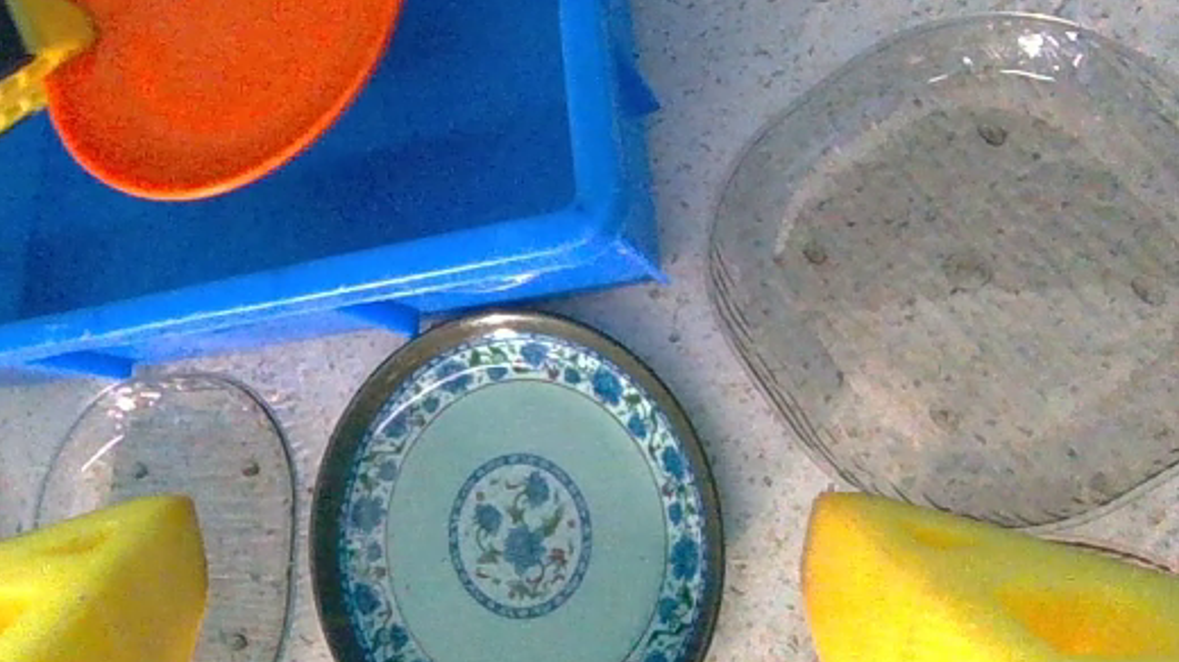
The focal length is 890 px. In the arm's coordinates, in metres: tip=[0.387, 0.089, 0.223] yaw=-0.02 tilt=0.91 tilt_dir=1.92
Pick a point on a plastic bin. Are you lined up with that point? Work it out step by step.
Plastic bin: pixel (481, 177)
Where the gripper would land if lowered vertically: (793, 547)
Gap right in the image ≈ -0.101 m
Gap up in the image ≈ 0.140 m
Image right, in the arm's axes = (cos(yaw), sin(yaw)) = (cos(-0.02), sin(-0.02)) = (1.000, -0.020)
Image up, in the arm's axes = (-sin(yaw), cos(yaw)) = (0.020, 1.000)
Move = gap right · image right + gap up · image up = -0.101 · (1.000, -0.020) + 0.140 · (0.020, 1.000) = (-0.098, 0.142) m
New position = tip + move = (0.387, 0.089) + (-0.098, 0.142) = (0.289, 0.231) m
Distance to move = √((-0.098)² + 0.142²) = 0.173 m
Lined up (within 0.02 m)? 0.173 ≥ 0.02, so no
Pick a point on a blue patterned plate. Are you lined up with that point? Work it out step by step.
Blue patterned plate: pixel (518, 524)
Where the gripper would land if lowered vertically: (793, 547)
Gap right in the image ≈ -0.090 m
Gap up in the image ≈ 0.009 m
Image right, in the arm's axes = (cos(yaw), sin(yaw)) = (cos(-0.02), sin(-0.02)) = (1.000, -0.020)
Image up, in the arm's axes = (-sin(yaw), cos(yaw)) = (0.020, 1.000)
Move = gap right · image right + gap up · image up = -0.090 · (1.000, -0.020) + 0.009 · (0.020, 1.000) = (-0.090, 0.011) m
New position = tip + move = (0.387, 0.089) + (-0.090, 0.011) = (0.297, 0.100) m
Distance to move = √((-0.090)² + 0.011²) = 0.091 m
Lined up (within 0.02 m)? 0.091 ≥ 0.02, so no
